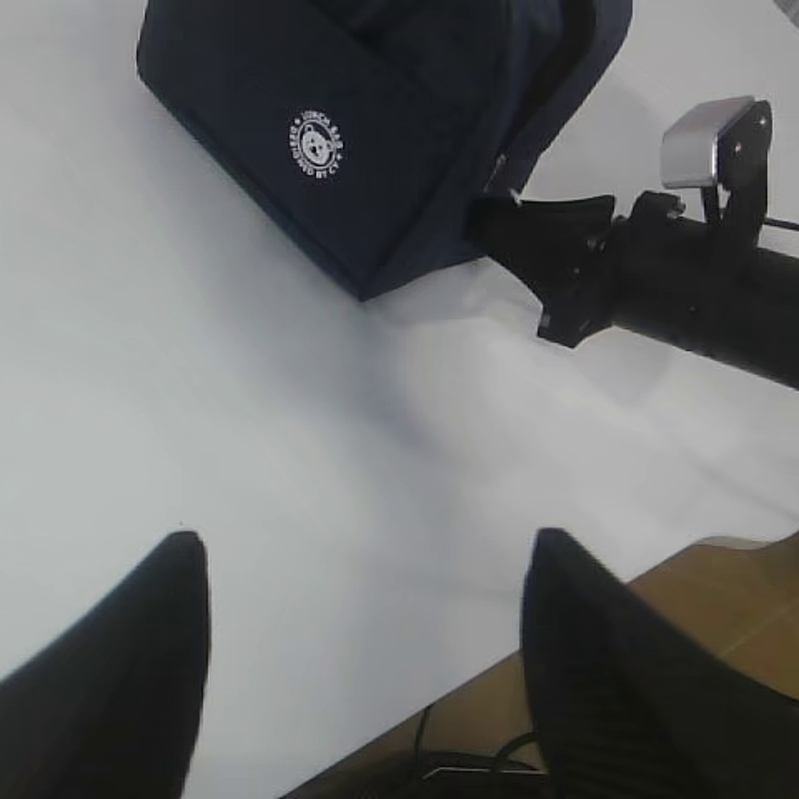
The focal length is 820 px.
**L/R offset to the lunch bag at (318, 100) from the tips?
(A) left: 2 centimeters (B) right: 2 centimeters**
(A) left: 2 centimeters

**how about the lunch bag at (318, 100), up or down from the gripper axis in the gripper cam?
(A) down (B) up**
(B) up

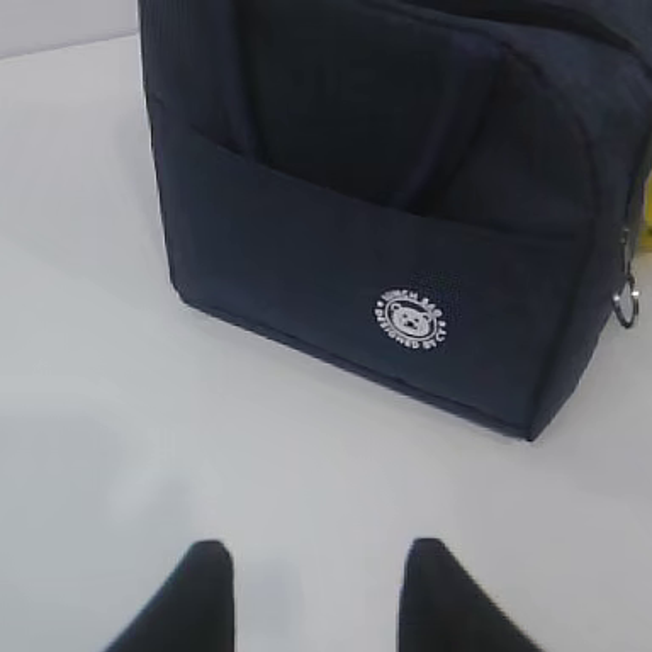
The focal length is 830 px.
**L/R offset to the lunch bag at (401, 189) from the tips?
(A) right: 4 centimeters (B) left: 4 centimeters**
(A) right: 4 centimeters

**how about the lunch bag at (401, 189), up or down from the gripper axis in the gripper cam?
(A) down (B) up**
(B) up

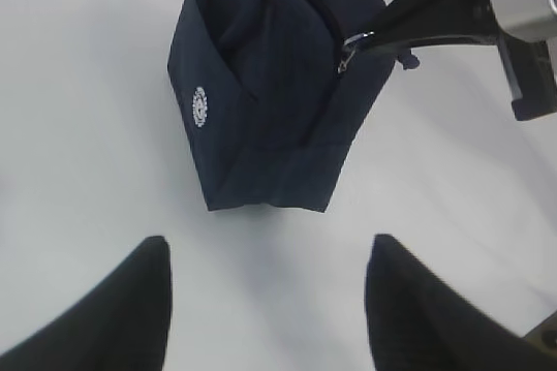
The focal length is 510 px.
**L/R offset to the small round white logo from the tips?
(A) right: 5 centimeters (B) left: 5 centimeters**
(B) left: 5 centimeters

